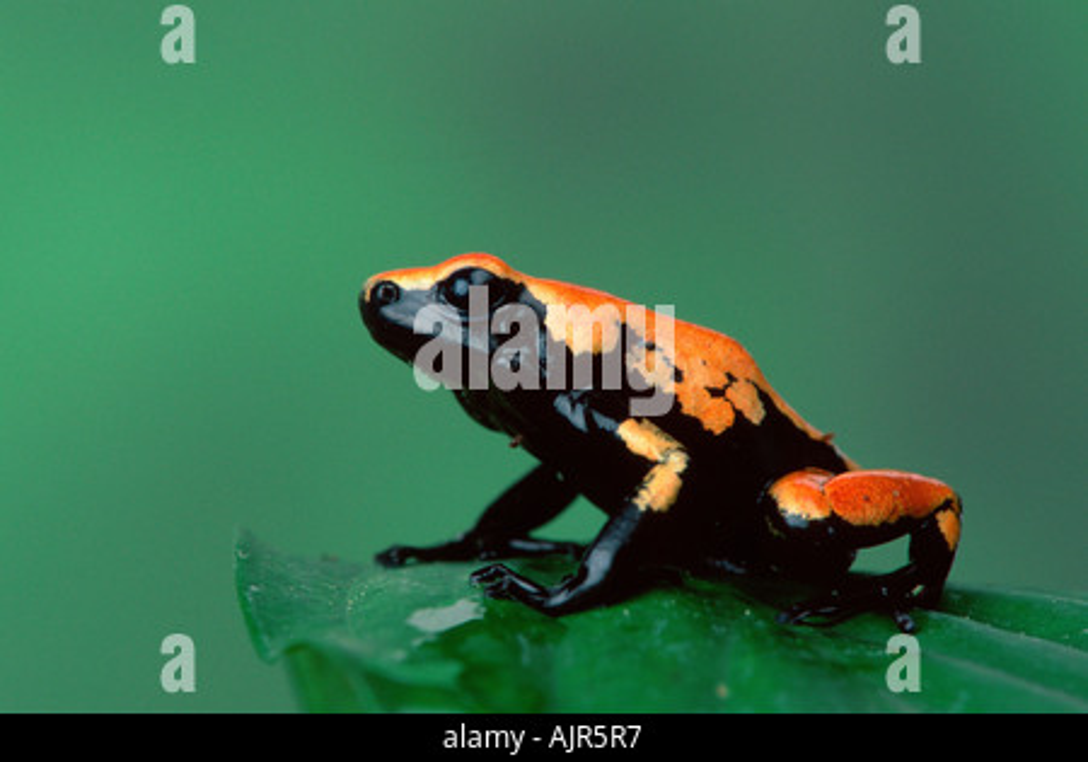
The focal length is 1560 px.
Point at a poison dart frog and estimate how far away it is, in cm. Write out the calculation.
Location: (656, 458)
Opposite edges: (361, 308), (941, 589)
Apparent span = sqrt((941 - 361)^2 + (589 - 308)^2) = 644 px
True span ≈ 4.1 cm
Depth = focal length * true span / apparent span = 1560 * 4.1 / 644 = 9.9 cm
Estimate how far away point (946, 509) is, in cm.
9.7
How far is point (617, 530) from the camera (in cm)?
9.1
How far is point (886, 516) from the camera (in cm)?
9.5
